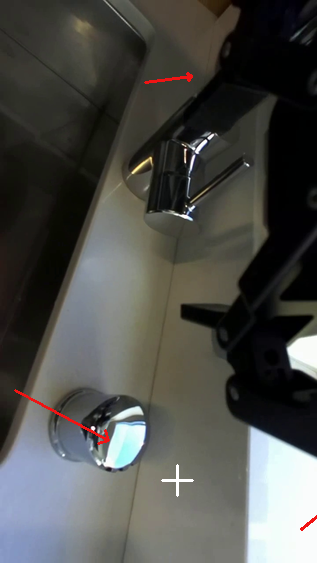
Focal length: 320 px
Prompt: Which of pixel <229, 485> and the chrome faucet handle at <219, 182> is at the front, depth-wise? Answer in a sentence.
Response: Checking pixel <229, 485> against the chrome faucet handle at <219, 182>, the one with less depth is pixel <229, 485>.

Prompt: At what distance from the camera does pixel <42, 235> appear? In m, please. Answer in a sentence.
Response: The camera is separated from pixel <42, 235> by 0.45 m.

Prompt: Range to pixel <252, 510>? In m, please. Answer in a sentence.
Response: The depth of pixel <252, 510> is 0.17 m.

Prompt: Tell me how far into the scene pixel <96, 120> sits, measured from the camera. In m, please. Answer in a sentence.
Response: The depth of pixel <96, 120> is 0.58 m.

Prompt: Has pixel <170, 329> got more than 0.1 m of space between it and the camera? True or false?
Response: true

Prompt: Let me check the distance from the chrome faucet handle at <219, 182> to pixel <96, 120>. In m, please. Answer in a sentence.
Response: The estimated distance from pixel <96, 120> to the chrome faucet handle at <219, 182> is 0.45 m.

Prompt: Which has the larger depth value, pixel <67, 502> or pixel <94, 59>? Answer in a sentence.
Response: Between pixel <67, 502> and pixel <94, 59>, the object deeper in the scene is pixel <94, 59>.

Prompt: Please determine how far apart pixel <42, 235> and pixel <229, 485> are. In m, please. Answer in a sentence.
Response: A straight line from pixel <42, 235> to pixel <229, 485> would be 0.38 m long.

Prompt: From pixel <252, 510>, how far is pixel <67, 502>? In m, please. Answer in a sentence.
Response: Pixel <252, 510> and pixel <67, 502> sit about 0.12 m from each other.

